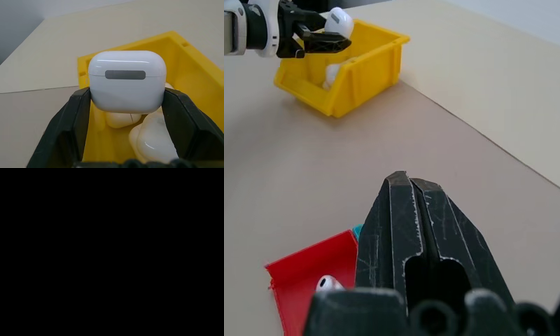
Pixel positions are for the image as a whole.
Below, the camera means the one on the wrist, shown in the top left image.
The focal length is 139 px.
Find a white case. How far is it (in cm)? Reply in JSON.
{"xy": [126, 81], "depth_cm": 8.5}
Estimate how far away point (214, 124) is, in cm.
6.1
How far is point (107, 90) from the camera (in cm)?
8.9
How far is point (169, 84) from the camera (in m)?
0.16
